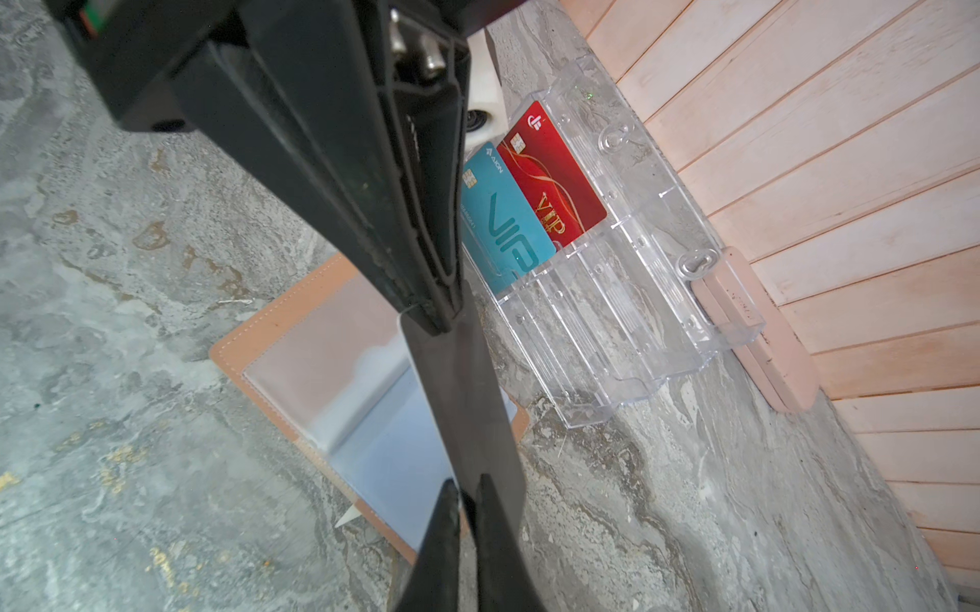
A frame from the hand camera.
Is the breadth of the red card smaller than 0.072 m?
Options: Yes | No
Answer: Yes
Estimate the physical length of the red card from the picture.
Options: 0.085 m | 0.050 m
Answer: 0.085 m
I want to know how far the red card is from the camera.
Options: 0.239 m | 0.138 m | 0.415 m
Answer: 0.239 m
